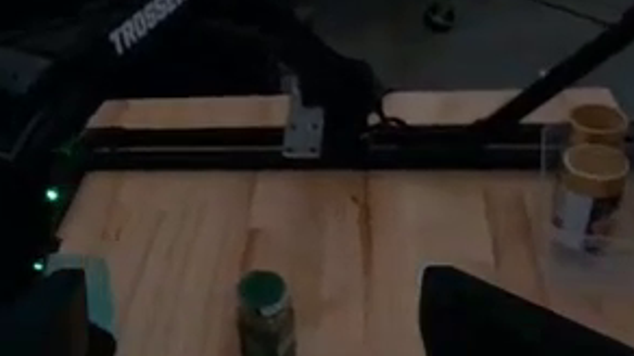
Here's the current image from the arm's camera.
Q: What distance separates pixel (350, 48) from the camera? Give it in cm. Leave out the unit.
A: 296.2
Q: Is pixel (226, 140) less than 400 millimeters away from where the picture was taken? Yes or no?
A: No.
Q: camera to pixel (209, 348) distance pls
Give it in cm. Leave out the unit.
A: 72.3
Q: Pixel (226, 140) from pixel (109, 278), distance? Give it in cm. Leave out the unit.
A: 28.3
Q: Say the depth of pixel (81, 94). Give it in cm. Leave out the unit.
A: 44.5
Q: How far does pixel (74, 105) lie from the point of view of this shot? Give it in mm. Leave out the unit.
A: 438
